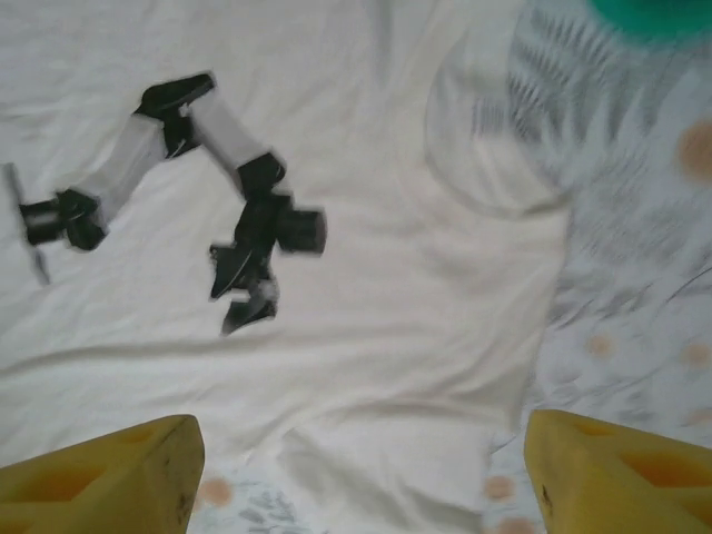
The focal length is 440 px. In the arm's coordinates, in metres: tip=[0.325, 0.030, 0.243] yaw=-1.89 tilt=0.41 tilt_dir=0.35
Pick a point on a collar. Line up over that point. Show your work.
Collar: pixel (490, 210)
Spot straight below the gripper: (444, 278)
Gap right in the image ≈ 0.031 m
Gap up in the image ≈ 0.048 m
Image right, in the arm's axes = (cos(yaw), sin(yaw)) = (cos(-1.89), sin(-1.89)) = (-0.314, -0.949)
Image up, in the arm's axes = (-sin(yaw), cos(yaw)) = (0.949, -0.314)
Move = gap right · image right + gap up · image up = 0.031 · (-0.314, -0.949) + 0.048 · (0.949, -0.314) = (0.036, -0.044) m
Target = tip + move = (0.325, 0.030) + (0.036, -0.044) = (0.361, -0.014) m
Length of the move = √(0.036² + (-0.044)²) = 0.057 m
Lined up already (within 0.02 m)? 0.057 ≥ 0.02, so no
